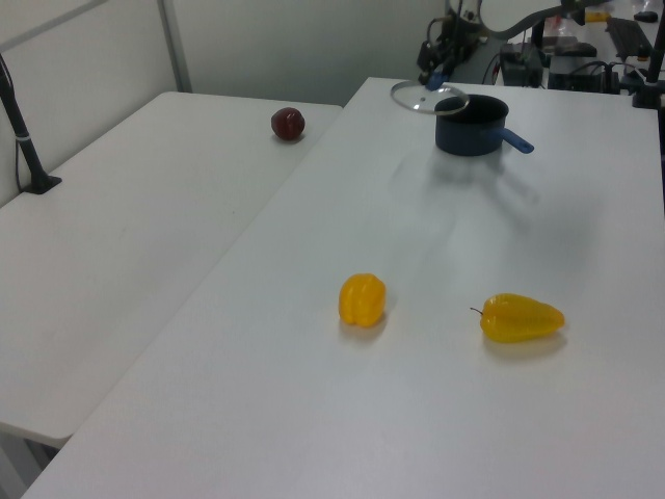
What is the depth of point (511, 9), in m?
1.016
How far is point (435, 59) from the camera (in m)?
1.278
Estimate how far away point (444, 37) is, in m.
1.232
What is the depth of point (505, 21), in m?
1.031
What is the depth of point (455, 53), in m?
1.284
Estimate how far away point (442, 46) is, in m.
1.241
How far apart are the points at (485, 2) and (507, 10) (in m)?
0.041
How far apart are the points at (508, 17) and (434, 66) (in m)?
0.270
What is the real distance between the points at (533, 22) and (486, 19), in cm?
7.5
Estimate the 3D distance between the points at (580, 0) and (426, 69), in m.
0.366
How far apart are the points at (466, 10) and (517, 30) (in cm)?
15.8
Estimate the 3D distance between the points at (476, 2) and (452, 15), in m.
0.065
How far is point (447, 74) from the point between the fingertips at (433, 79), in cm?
3.1
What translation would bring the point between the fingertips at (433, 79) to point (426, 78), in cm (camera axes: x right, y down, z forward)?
-2.1, 0.7, -3.4
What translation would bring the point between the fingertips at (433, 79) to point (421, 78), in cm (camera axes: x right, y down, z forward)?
-3.1, 0.5, -2.8
